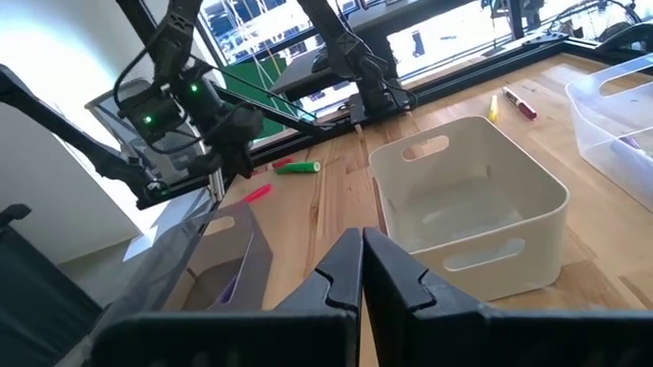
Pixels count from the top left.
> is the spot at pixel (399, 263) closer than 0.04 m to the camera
no
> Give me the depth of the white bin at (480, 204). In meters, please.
That's 0.369 m.
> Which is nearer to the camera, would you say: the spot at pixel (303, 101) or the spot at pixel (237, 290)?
Closer: the spot at pixel (237, 290)
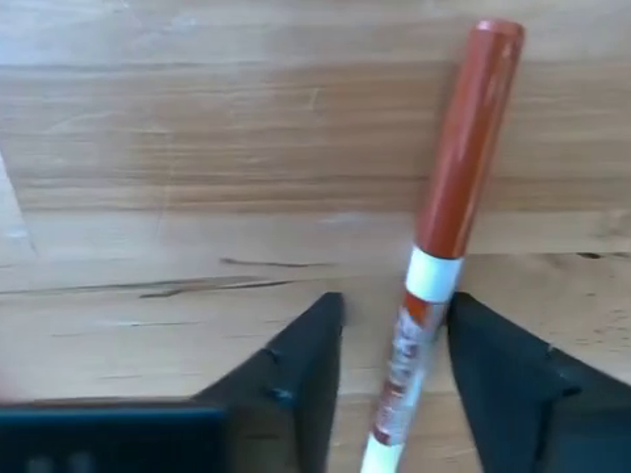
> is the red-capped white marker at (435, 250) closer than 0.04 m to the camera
no
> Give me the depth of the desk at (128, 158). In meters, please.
That's 0.089 m.
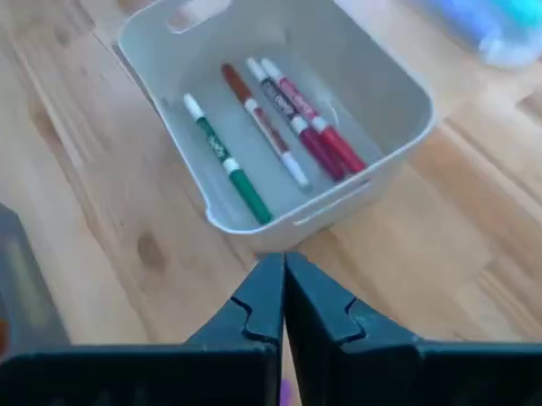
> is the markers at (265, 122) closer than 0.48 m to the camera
yes
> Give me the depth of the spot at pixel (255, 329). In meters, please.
That's 0.062 m.
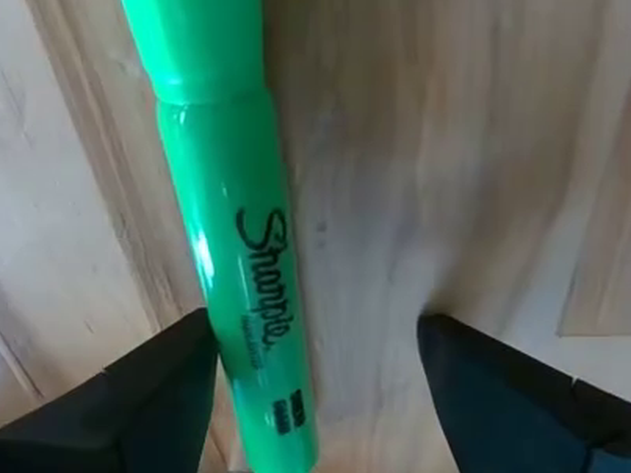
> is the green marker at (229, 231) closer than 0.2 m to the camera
yes
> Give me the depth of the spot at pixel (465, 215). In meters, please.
That's 0.087 m.
